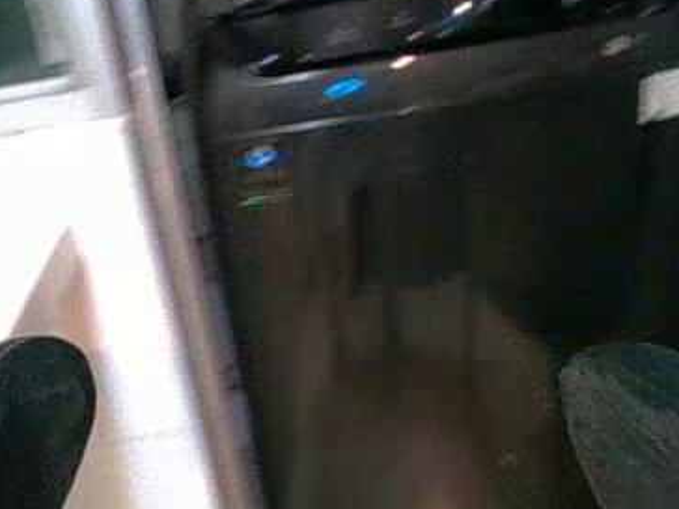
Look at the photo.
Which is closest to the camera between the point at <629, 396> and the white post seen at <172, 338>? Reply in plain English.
In this photo, of the point at <629, 396> and the white post seen at <172, 338>, the one closer to the camera is the point at <629, 396>.
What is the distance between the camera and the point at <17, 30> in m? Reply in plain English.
The point at <17, 30> lies at roughly 0.555 metres from the camera.
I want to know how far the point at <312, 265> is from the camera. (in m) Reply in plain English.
Looking through the camera, the point at <312, 265> is about 0.778 metres away.
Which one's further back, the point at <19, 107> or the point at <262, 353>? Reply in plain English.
Seen from the camera, of the point at <19, 107> and the point at <262, 353> the further one is the point at <262, 353>.
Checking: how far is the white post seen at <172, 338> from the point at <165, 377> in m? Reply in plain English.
Straight-line distance, the white post seen at <172, 338> to the point at <165, 377>: 0.037 metres.
